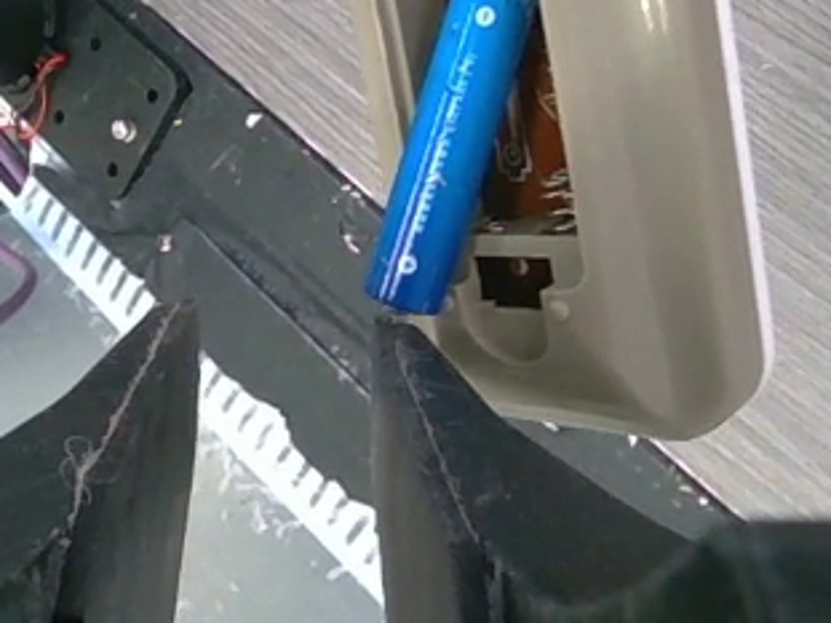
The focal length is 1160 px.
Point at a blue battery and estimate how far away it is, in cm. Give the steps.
Position in the image: (490, 12)
Edge pixels: (409, 127), (493, 153)
Size in pixels = √((493 − 409)² + (153 − 127)²) = 88 px
Actual size ≈ 1.1 cm
Distance from the camera = focal length × actual size ÷ size in pixels = 1160 × 1.1 ÷ 88 = 14.5 cm
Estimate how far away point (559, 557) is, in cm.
7.3
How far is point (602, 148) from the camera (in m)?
0.130
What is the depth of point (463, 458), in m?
0.095
